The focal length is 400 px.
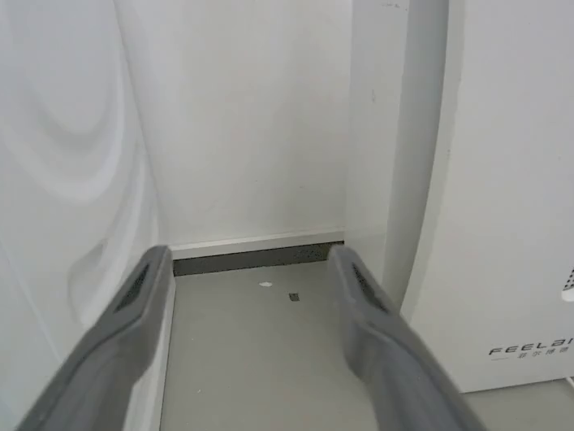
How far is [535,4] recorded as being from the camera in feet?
0.967

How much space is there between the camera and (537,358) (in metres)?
0.513

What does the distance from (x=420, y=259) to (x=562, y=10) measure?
0.223 m

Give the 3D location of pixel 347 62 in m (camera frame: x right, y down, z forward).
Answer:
(0.093, -0.237, 0.643)

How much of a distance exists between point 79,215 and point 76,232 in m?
0.017

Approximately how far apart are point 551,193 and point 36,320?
0.423 meters

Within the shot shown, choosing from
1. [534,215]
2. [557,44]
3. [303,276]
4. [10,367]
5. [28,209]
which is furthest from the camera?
[303,276]

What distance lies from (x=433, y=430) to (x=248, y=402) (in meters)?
0.529

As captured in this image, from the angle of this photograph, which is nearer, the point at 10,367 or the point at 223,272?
the point at 10,367

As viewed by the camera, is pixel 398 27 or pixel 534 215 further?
pixel 534 215

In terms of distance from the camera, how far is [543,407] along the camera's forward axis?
1.752 ft

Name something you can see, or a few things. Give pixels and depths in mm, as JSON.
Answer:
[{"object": "white FEELBIRD appliance", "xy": [537, 190], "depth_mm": 370}]

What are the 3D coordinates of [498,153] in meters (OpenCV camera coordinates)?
(0.171, -0.050, 0.345)

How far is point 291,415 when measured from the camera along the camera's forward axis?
20.65 inches

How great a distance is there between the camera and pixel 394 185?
406 mm

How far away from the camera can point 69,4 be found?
1.171 feet

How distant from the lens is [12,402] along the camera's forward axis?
19.3 centimetres

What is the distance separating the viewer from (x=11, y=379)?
19.4 cm
